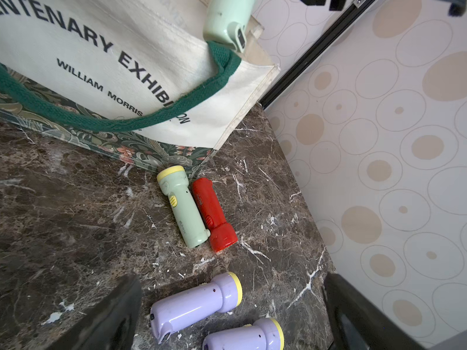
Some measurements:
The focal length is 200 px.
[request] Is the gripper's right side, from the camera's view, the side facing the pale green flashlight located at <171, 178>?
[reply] No.
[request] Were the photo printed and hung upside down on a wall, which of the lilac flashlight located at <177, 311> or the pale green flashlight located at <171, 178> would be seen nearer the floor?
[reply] The pale green flashlight.
